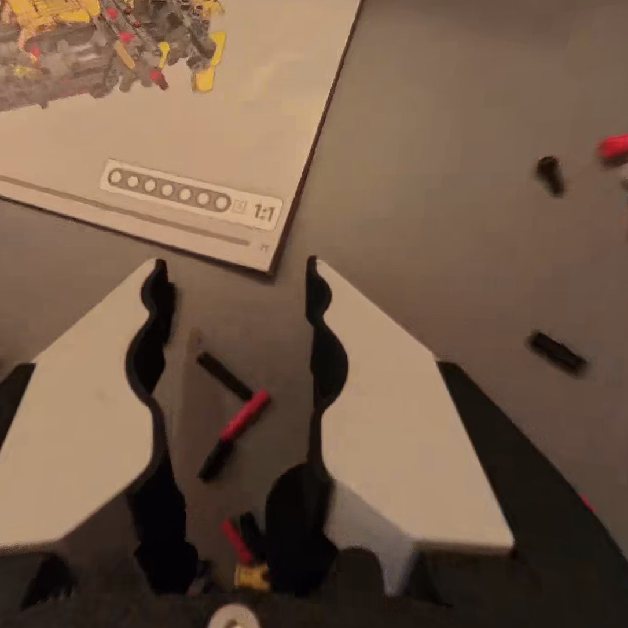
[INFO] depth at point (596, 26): 17.9 cm
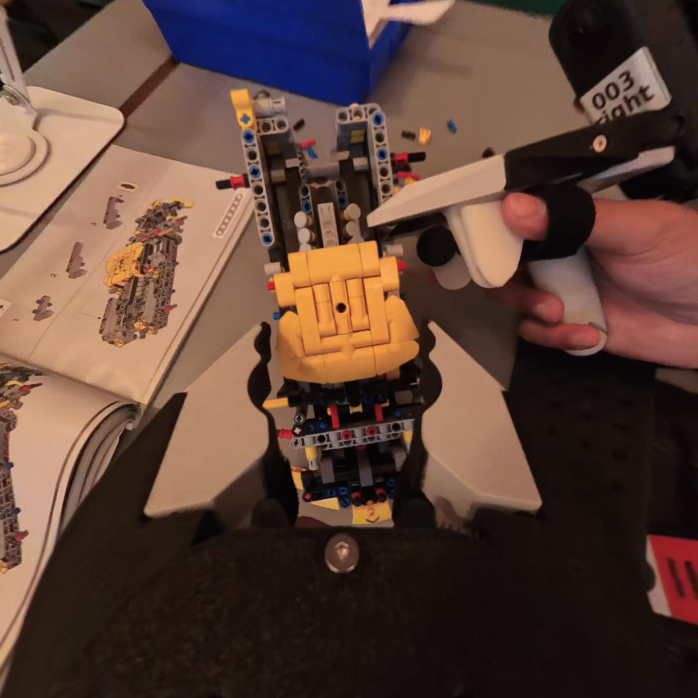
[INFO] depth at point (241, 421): 7.9 cm
